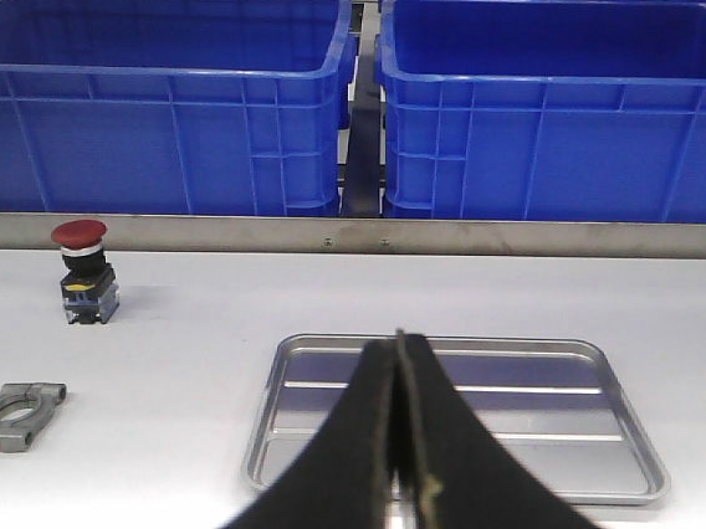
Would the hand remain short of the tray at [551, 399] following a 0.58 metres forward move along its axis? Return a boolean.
False

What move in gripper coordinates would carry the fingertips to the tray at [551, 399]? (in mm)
Using the gripper's own axes, the move from the fingertips to the tray at [551, 399] is 105 millimetres to the right, 185 millimetres down and 243 millimetres forward.

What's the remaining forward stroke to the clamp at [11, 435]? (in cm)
About 19.1 centimetres along the axis.

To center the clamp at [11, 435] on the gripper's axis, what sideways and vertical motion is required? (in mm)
It's 221 millimetres to the left and 173 millimetres down in the gripper's frame.

